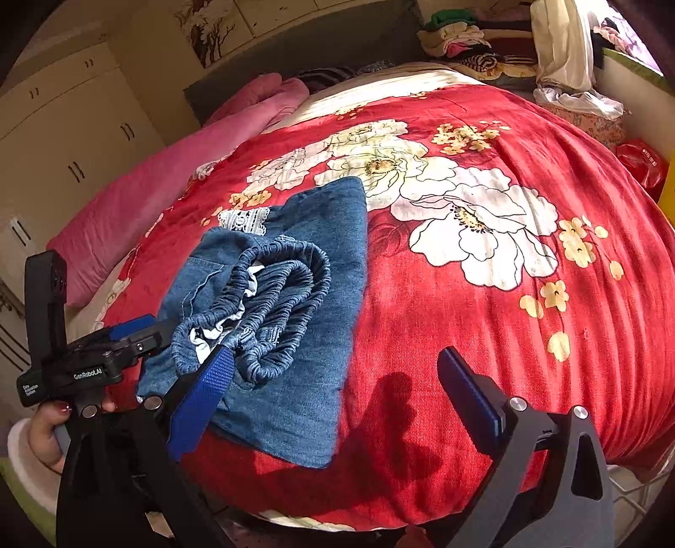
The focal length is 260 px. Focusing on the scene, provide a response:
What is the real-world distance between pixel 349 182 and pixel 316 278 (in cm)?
10.2

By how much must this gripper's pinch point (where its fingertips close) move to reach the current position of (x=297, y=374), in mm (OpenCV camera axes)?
(-23, 21, 15)

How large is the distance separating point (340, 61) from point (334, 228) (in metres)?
1.974

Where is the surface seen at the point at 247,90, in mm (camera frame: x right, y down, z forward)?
(-505, -1075, 1142)

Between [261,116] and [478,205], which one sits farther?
[261,116]

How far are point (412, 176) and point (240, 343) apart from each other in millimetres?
227

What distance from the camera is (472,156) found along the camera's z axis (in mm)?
241

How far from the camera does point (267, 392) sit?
14.4 centimetres

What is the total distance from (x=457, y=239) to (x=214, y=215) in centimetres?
36.5

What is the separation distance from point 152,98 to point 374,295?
326.1 cm

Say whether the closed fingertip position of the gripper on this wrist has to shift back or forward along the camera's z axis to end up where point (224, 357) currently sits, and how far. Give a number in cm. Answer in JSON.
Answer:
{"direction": "back", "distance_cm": 2.8}

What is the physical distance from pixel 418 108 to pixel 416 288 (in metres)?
0.434

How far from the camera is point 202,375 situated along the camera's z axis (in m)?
0.082

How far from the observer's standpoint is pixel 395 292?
169 millimetres

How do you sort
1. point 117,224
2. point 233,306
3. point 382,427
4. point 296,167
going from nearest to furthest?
1. point 382,427
2. point 233,306
3. point 296,167
4. point 117,224

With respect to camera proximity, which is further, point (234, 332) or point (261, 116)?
point (261, 116)

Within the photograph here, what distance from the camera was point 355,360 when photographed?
0.150 m

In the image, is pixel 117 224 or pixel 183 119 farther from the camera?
pixel 183 119

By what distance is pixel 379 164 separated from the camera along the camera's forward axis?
29.3 centimetres

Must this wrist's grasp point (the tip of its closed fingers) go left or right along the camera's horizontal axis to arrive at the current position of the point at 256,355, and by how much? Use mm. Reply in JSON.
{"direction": "left", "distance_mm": 43}

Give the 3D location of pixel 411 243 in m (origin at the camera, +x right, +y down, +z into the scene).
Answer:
(0.058, -0.025, 0.189)

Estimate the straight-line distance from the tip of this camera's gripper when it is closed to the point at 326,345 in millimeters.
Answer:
22

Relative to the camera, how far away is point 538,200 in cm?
16.7

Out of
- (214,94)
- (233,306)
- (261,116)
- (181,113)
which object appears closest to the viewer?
(233,306)

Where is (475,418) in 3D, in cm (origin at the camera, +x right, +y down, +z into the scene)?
(4.8, 4.9, 7.0)

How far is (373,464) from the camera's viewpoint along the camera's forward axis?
113 mm

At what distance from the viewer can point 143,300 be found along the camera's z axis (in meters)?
0.312
